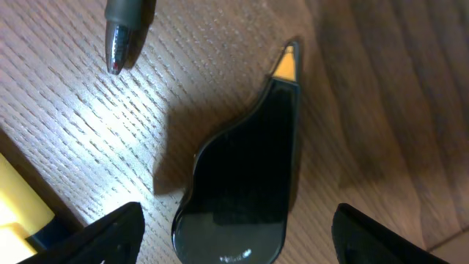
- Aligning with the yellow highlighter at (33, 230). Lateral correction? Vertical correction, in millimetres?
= left: 80, down: 4
